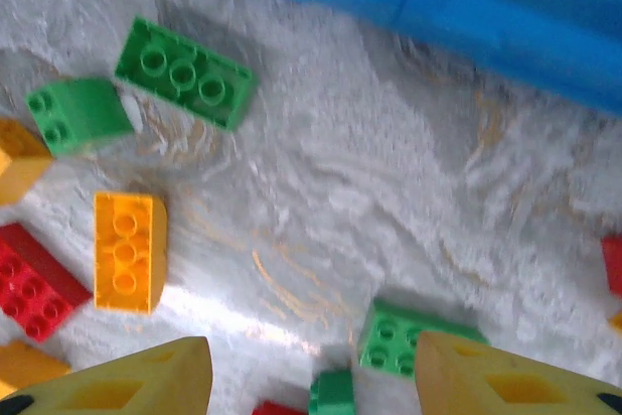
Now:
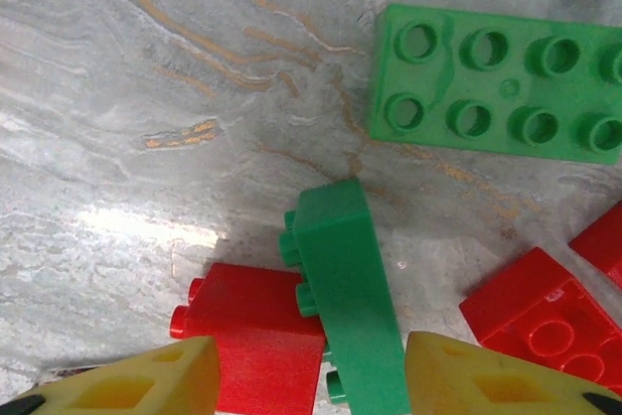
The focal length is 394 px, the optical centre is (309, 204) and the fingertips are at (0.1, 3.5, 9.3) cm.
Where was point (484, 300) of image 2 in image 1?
out of view
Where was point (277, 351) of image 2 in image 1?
out of view
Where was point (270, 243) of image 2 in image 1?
[298, 395]
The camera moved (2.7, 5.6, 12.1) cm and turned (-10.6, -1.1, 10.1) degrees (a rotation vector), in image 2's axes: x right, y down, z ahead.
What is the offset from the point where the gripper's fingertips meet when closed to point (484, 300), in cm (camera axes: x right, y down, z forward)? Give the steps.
Match in image 1: out of view, so can't triangulate
Depth ≈ 12.4 cm
Right of the camera = (x - centre x) * depth / focal length = (484 - 309) * 12.4 / 394 = 5.5 cm
Down from the camera = (y - centre y) * depth / focal length = (300 - 204) * 12.4 / 394 = 3.0 cm
Offset = (right, down, depth) - fingertips = (5.5, 3.0, 12.4) - (0.1, 3.5, 9.3) = (5.4, -0.5, 3.1) cm
If I closed now, would that point be between the fingertips? no
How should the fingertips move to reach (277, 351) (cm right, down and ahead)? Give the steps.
Match in image 1: out of view, so can't triangulate
Depth ≈ 10.9 cm
Right of the camera = (x - centre x) * depth / focal length = (277 - 309) * 10.9 / 394 = -0.9 cm
Down from the camera = (y - centre y) * depth / focal length = (351 - 204) * 10.9 / 394 = 4.1 cm
Offset = (right, down, depth) - fingertips = (-0.9, 4.1, 10.9) - (0.1, 3.5, 9.3) = (-1.0, 0.6, 1.6) cm
If I closed now, would that point be between the fingertips? maybe
